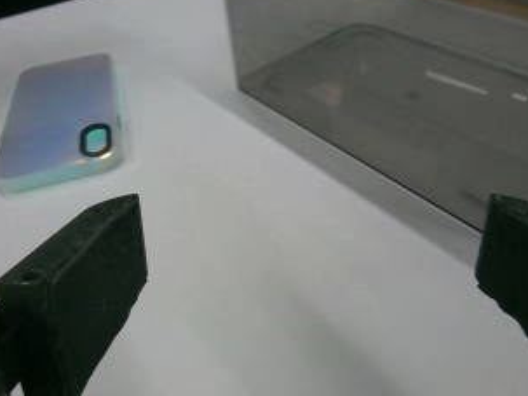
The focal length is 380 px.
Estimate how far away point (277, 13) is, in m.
0.214
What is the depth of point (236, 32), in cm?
25.4
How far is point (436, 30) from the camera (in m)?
0.193
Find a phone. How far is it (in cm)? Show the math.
Position in the image: (58, 121)
Edges: (2, 135), (119, 109)
Size in pixels = √((119 - 2)² + (135 - 109)²) = 120 px
Physical size ≈ 7.7 cm
Depth = focal length · physical size / size in pixels = 380 · 7.7 / 120 = 24.4 cm
